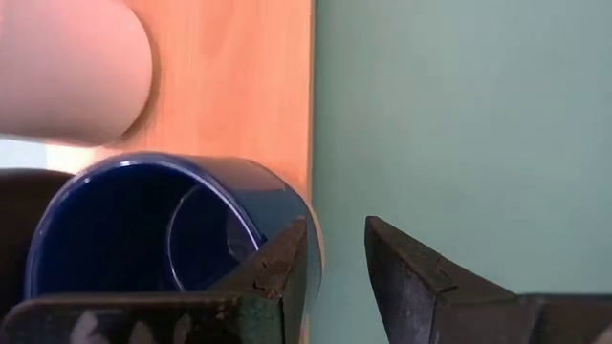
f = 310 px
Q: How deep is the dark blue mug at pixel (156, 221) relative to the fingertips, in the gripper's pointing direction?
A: 3.9 centimeters
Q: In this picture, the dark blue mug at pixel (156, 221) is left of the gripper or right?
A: left
